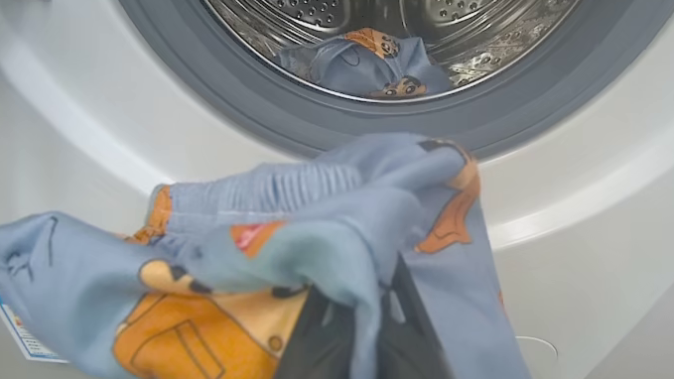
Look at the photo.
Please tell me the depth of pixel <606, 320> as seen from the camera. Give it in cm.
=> 42.8
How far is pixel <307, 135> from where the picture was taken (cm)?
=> 32.1
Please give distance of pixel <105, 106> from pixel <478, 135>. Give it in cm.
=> 23.7
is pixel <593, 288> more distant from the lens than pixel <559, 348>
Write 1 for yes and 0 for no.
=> 0
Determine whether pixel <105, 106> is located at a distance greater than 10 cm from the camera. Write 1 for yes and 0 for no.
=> 1
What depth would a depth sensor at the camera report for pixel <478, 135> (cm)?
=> 31.7
